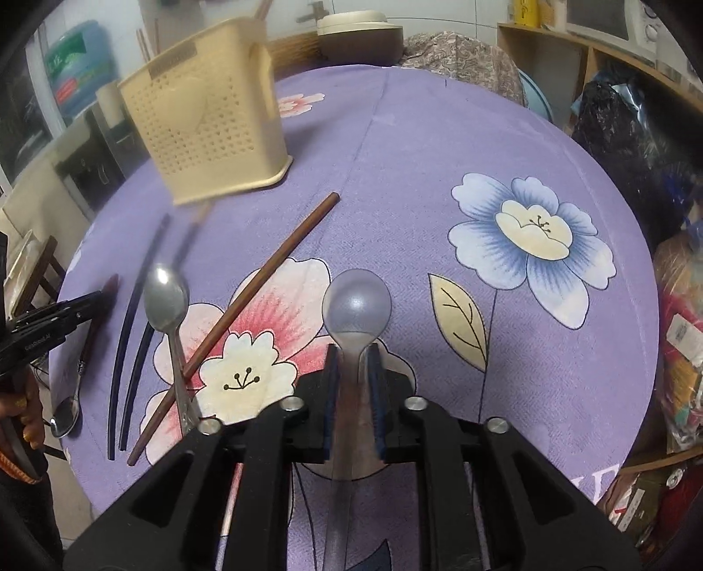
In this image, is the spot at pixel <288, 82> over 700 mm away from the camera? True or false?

false

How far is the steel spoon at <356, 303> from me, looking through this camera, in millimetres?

In camera coordinates, the steel spoon at <356, 303> has a depth of 147 mm.

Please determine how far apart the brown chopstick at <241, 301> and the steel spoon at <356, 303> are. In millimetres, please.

Straight-line distance, the brown chopstick at <241, 301> to the steel spoon at <356, 303>: 70 mm.

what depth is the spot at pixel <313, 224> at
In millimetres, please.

Looking through the camera, the spot at pixel <313, 224> is about 187 mm away.

